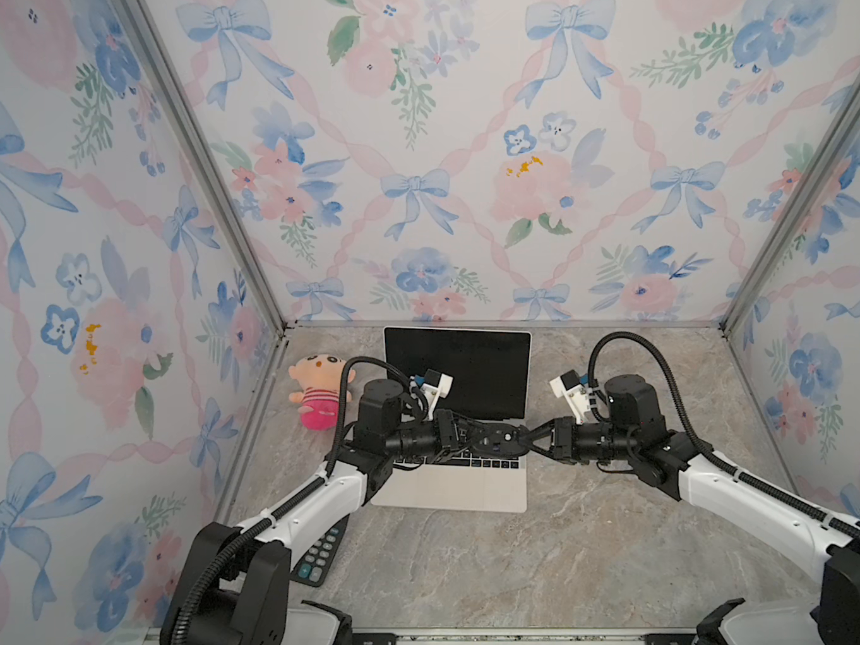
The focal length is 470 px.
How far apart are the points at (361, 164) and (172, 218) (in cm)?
35.8
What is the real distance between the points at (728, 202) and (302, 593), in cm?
114.0
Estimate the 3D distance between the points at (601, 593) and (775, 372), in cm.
66.2
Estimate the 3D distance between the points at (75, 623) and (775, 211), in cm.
141.6
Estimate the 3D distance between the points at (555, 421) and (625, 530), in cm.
31.5
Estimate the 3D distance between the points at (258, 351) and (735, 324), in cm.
122.2
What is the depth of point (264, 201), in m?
0.990
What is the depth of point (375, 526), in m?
0.891
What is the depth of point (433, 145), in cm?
91.5
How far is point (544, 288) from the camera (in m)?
1.182
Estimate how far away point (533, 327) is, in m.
1.230
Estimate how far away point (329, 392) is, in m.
1.013
